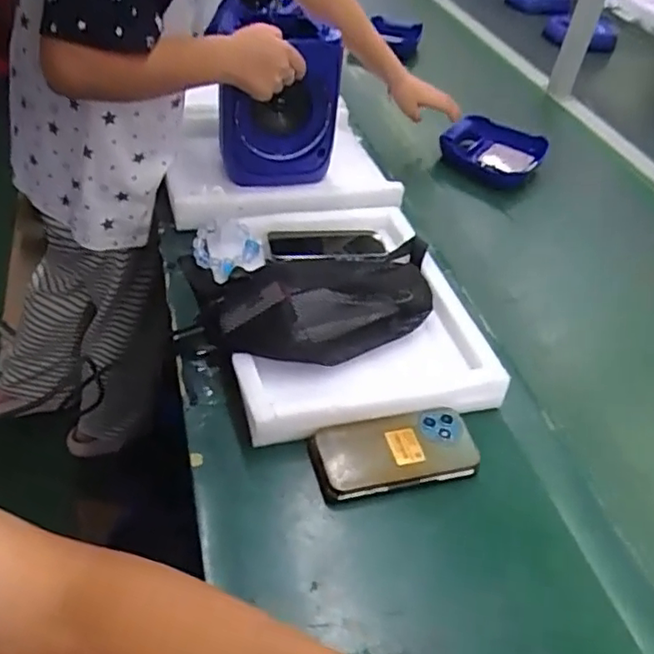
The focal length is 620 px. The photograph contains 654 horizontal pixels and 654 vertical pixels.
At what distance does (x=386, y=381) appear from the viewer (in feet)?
2.210

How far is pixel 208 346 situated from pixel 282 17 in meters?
0.561

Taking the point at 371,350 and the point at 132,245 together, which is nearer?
the point at 371,350

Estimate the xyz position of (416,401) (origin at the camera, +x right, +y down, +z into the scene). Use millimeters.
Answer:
(95, 79, 660)

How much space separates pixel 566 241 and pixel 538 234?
0.154 feet

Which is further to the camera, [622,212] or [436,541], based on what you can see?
[622,212]

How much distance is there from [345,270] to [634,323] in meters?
0.540

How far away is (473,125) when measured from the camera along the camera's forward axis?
1167 millimetres

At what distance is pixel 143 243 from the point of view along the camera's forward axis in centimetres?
96.1

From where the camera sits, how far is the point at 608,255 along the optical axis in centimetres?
102.1

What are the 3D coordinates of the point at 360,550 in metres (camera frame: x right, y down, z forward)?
(0.031, 0.205, 0.571)

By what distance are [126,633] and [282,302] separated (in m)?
0.388

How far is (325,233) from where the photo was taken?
884 mm

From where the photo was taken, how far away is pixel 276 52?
2.554ft

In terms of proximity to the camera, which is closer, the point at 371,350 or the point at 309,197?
the point at 371,350

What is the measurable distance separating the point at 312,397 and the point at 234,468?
10.4cm

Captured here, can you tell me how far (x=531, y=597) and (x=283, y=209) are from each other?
58.7 centimetres

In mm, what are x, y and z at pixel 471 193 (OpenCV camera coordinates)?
(251, -232, 1086)

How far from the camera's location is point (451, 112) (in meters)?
1.085

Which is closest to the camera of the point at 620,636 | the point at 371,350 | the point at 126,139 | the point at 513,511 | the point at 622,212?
the point at 620,636

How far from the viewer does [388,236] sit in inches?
34.30

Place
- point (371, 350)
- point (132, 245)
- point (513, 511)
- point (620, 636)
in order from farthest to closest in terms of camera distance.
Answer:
point (132, 245)
point (371, 350)
point (513, 511)
point (620, 636)

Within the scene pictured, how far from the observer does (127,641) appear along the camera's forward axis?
13.58 inches
